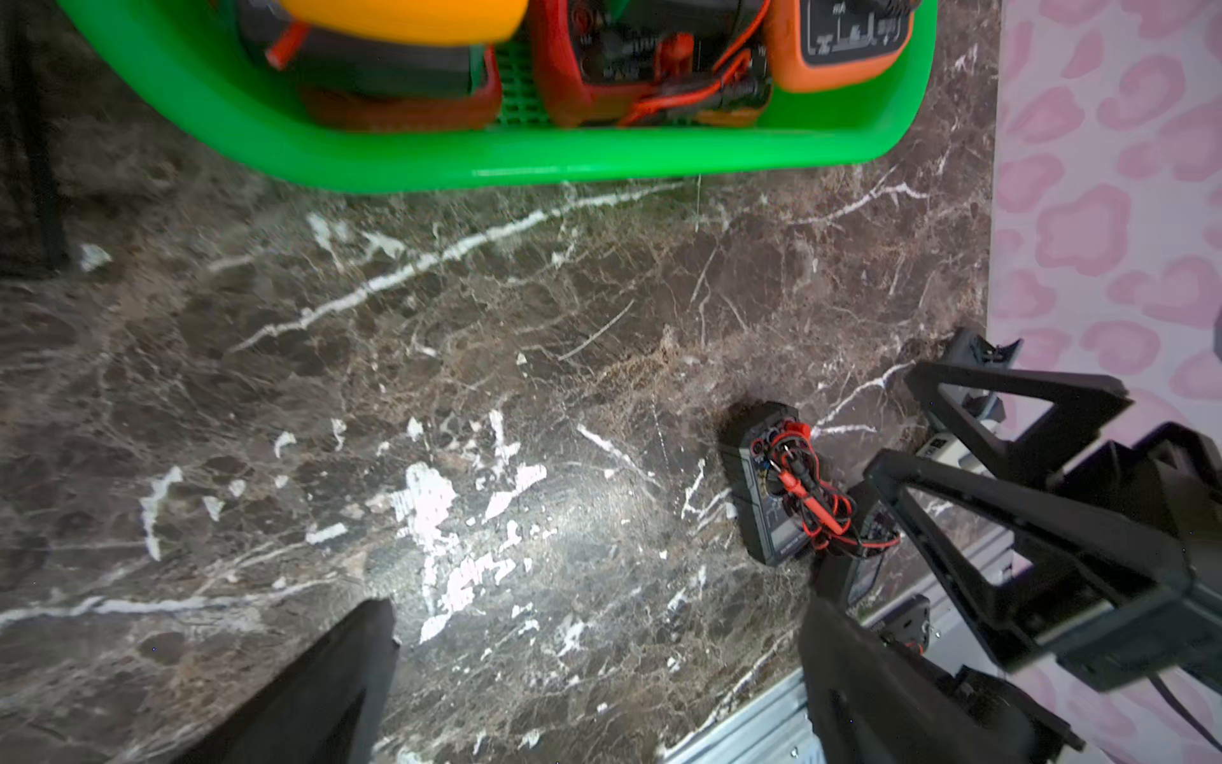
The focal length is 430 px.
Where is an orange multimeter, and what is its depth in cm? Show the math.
Pixel: (834, 41)
Edge pixels: (767, 46), (905, 46)
Apparent size = 905 − 767 = 138 px
Actual size ≈ 7.4 cm
Depth = focal length × actual size / apparent size = 430 × 7.4 / 138 = 23.1 cm
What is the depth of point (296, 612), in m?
0.229
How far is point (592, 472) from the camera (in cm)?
29.6
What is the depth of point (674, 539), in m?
0.336
